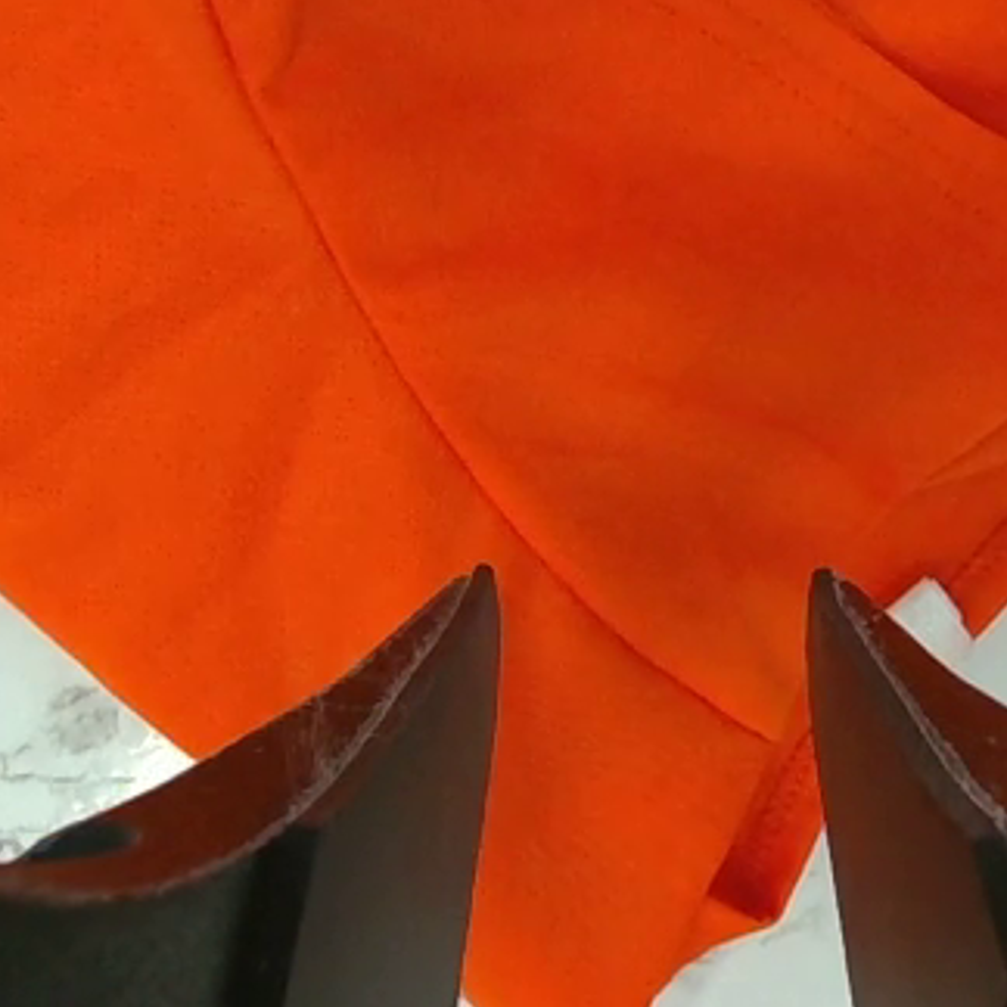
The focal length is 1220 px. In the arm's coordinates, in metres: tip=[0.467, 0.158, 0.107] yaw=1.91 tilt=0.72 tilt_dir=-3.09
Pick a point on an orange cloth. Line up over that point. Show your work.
Orange cloth: pixel (315, 153)
Where the gripper would land: (554, 481)
Offset right in the image ≈ -0.038 m
Offset up in the image ≈ 0.058 m
Image right, in the arm's axes = (cos(yaw), sin(yaw)) = (cos(1.91), sin(1.91)) = (-0.333, 0.943)
Image up, in the arm's axes = (-sin(yaw), cos(yaw)) = (-0.943, -0.333)
Move = offset right × image right + offset up × image up = -0.038 × (-0.333, 0.943) + 0.058 × (-0.943, -0.333) = (-0.042, -0.055) m
New position = tip + move = (0.467, 0.158) + (-0.042, -0.055) = (0.425, 0.103) m
Length of the move = √((-0.042)² + (-0.055)²) = 0.069 m
Lined up to begin with (within 0.02 m)? 0.069 ≥ 0.02, so no
